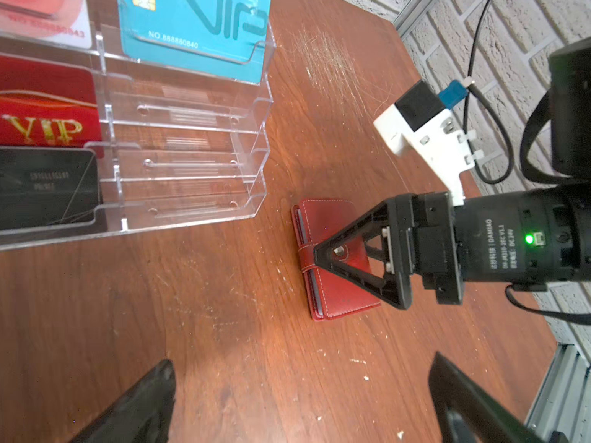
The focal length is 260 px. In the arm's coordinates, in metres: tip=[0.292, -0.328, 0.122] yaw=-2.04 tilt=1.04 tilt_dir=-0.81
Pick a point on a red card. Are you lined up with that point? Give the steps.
Red card: at (22, 103)
Spot straight below the gripper: (221, 371)
Error right in the picture ≈ -0.127 m
Error up in the picture ≈ 0.109 m
Picture right, in the arm's axes = (cos(yaw), sin(yaw)) = (cos(-2.04), sin(-2.04)) = (-0.452, -0.892)
Picture up, in the arm's axes = (-sin(yaw), cos(yaw)) = (0.892, -0.452)
Move = error right × picture right + error up × picture up = -0.127 × (-0.452, -0.892) + 0.109 × (0.892, -0.452) = (0.155, 0.064) m
Target = tip + move = (0.292, -0.328) + (0.155, 0.064) = (0.447, -0.264) m
Distance to move = √(0.155² + 0.064²) = 0.168 m
Lined up (within 0.02 m)? 0.168 ≥ 0.02, so no
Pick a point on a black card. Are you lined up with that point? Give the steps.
Black card: at (18, 191)
Spot straight below the gripper: (221, 371)
Error right in the picture ≈ -0.124 m
Error up in the picture ≈ 0.078 m
Picture right, in the arm's axes = (cos(yaw), sin(yaw)) = (cos(-2.04), sin(-2.04)) = (-0.452, -0.892)
Picture up, in the arm's axes = (-sin(yaw), cos(yaw)) = (0.892, -0.452)
Move = error right × picture right + error up × picture up = -0.124 × (-0.452, -0.892) + 0.078 × (0.892, -0.452) = (0.126, 0.075) m
Target = tip + move = (0.292, -0.328) + (0.126, 0.075) = (0.418, -0.253) m
Distance to move = √(0.126² + 0.075²) = 0.147 m
Lined up (within 0.02 m)? 0.147 ≥ 0.02, so no
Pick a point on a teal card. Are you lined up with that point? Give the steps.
Teal card: at (197, 20)
Spot straight below the gripper: (221, 371)
Error right in the picture ≈ -0.064 m
Error up in the picture ≈ 0.178 m
Picture right, in the arm's axes = (cos(yaw), sin(yaw)) = (cos(-2.04), sin(-2.04)) = (-0.452, -0.892)
Picture up, in the arm's axes = (-sin(yaw), cos(yaw)) = (0.892, -0.452)
Move = error right × picture right + error up × picture up = -0.064 × (-0.452, -0.892) + 0.178 × (0.892, -0.452) = (0.188, -0.023) m
Target = tip + move = (0.292, -0.328) + (0.188, -0.023) = (0.480, -0.351) m
Distance to move = √(0.188² + (-0.023)²) = 0.189 m
Lined up (within 0.02 m)? 0.189 ≥ 0.02, so no
